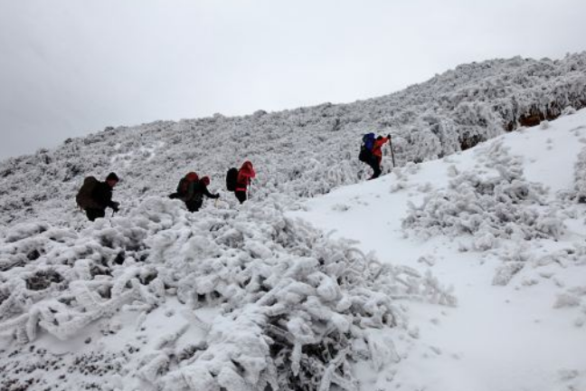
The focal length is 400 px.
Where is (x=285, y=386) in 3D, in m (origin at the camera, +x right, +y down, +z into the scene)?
(-0.07, 1.68, 3.50)

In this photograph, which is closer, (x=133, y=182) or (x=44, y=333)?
(x=44, y=333)

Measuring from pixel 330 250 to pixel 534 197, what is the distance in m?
5.50

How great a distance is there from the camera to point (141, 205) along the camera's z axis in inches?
241

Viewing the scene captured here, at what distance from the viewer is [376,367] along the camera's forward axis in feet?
12.4

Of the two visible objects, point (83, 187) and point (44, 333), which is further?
point (83, 187)

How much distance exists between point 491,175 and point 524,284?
5.11 metres

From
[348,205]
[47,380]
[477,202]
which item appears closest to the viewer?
[47,380]

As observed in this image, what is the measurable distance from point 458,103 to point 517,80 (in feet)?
13.9

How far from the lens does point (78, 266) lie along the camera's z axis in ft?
15.3

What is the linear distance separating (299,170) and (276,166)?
1.67m

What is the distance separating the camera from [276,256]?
4973mm

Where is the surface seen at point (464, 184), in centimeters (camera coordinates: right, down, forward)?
(391, -26, 907)

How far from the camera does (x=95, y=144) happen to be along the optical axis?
30422 mm

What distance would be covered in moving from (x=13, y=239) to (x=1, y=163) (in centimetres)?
3084

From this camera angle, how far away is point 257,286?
4285mm

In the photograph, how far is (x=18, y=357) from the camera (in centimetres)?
370

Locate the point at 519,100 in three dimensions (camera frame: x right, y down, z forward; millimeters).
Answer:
(10533, -4436, 18500)

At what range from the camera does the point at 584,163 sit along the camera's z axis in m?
8.34

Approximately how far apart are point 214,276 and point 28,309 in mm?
1912

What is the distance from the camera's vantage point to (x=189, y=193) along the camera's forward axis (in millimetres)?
10430

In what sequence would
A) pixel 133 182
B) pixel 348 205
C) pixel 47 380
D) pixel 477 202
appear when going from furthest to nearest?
pixel 133 182, pixel 348 205, pixel 477 202, pixel 47 380

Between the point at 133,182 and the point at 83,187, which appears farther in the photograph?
the point at 133,182
